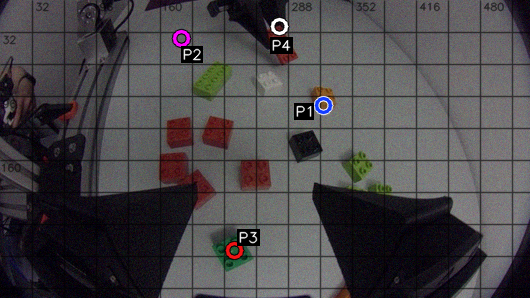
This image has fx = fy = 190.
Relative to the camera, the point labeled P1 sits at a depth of 27 cm.
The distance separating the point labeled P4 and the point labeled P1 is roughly 14 cm.
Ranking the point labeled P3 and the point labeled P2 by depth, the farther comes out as the point labeled P2.
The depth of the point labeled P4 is 26 cm.
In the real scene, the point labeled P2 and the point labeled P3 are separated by 39 cm, point to point.
